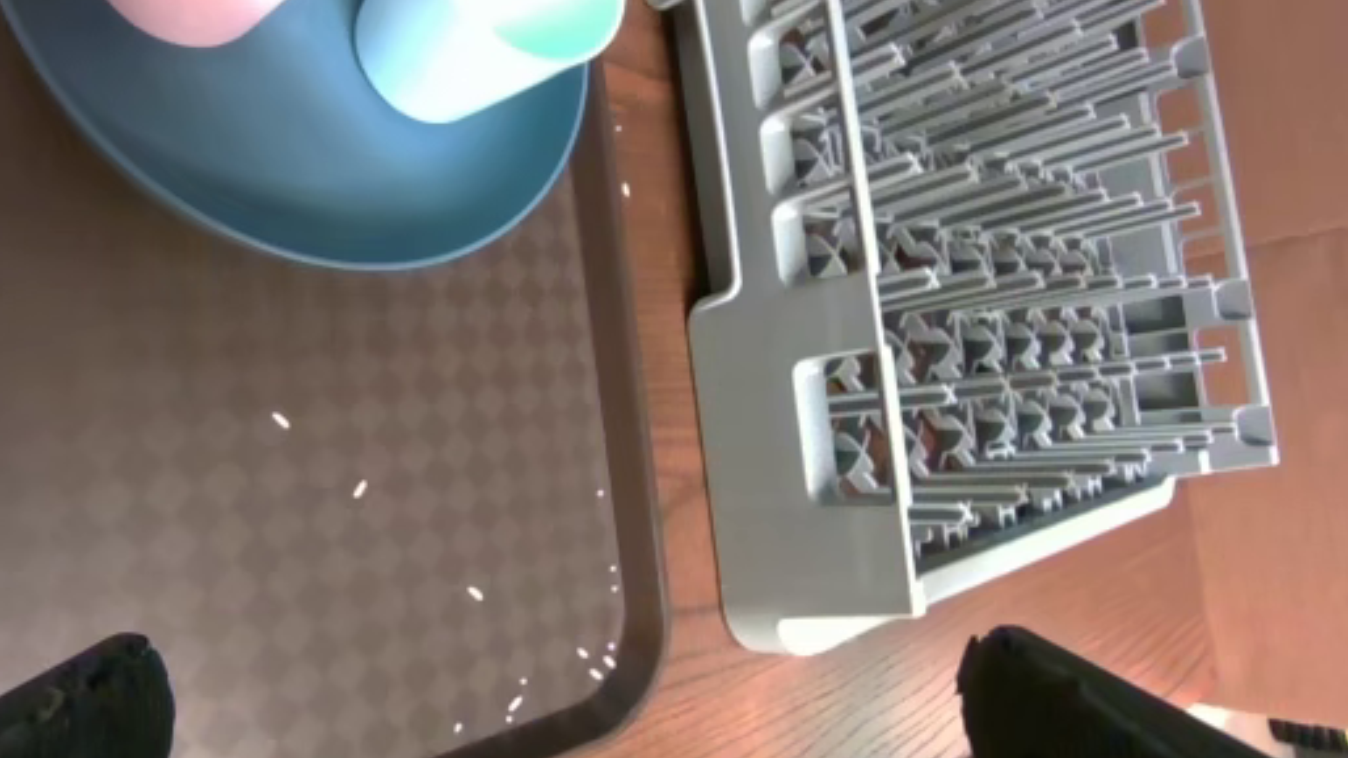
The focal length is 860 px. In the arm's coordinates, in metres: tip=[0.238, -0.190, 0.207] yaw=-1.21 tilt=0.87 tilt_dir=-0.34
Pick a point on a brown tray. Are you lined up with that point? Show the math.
Brown tray: at (190, 504)
Spot straight below the gripper: (136, 570)
Error right in the picture ≈ 0.014 m
Error up in the picture ≈ 0.020 m
Picture right, in the arm's axes = (cos(yaw), sin(yaw)) = (cos(-1.21), sin(-1.21)) = (0.353, -0.936)
Picture up, in the arm's axes = (-sin(yaw), cos(yaw)) = (0.936, 0.353)
Move = error right × picture right + error up × picture up = 0.014 × (0.353, -0.936) + 0.020 × (0.936, 0.353) = (0.024, -0.006) m
Goal = tip + move = (0.238, -0.190) + (0.024, -0.006) = (0.262, -0.196) m
Distance to move = √(0.024² + (-0.006)²) = 0.025 m
Lined up (within 0.02 m)? 0.025 ≥ 0.02, so no
